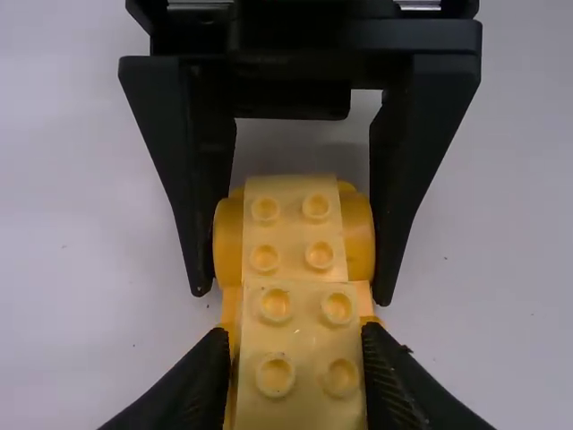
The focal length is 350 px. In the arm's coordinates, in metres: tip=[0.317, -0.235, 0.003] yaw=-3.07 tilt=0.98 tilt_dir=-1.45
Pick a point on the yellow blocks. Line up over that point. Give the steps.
Yellow blocks: pixel (306, 340)
Where the gripper would land: (295, 345)
Offset right in the image: about 0.003 m
Offset up in the image: about 0.000 m
Image right, in the arm's axes = (cos(yaw), sin(yaw)) = (cos(-3.07), sin(-3.07)) = (-0.997, -0.072)
Image up, in the arm's axes = (-sin(yaw), cos(yaw)) = (0.072, -0.997)
Move = offset right * image right + offset up * image up = 0.003 * (-0.997, -0.072) + 0.000 * (0.072, -0.997) = (-0.003, 0.000) m
Goal = tip + move = (0.317, -0.235) + (-0.003, 0.000) = (0.314, -0.235) m
Distance to move = sqrt((-0.003)^2 + 0.000^2) = 0.003 m
Already lined up (within 0.02 m)? 0.003 < 0.02, so yes
